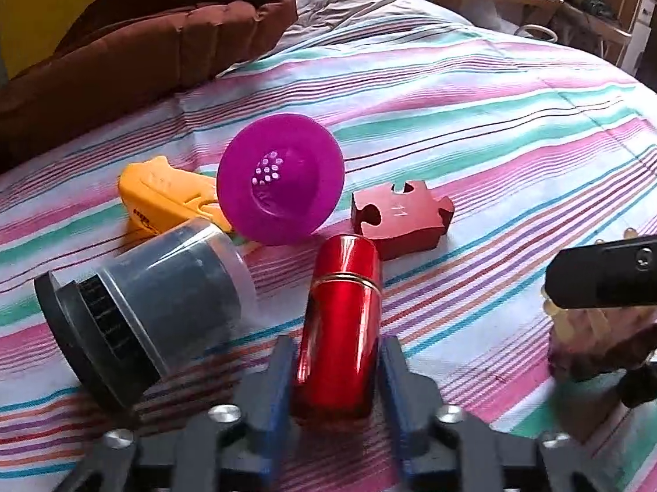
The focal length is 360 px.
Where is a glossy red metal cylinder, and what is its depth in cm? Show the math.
Position in the image: (340, 328)
Edge pixels: (303, 326), (380, 334)
Apparent size = √((380 - 303)² + (334 - 326)²) = 77 px
Physical size ≈ 2.5 cm
Depth = focal length · physical size / apparent size = 360 · 2.5 / 77 = 11.7 cm
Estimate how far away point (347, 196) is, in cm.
18.0
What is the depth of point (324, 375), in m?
0.099
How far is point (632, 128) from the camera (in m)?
0.256
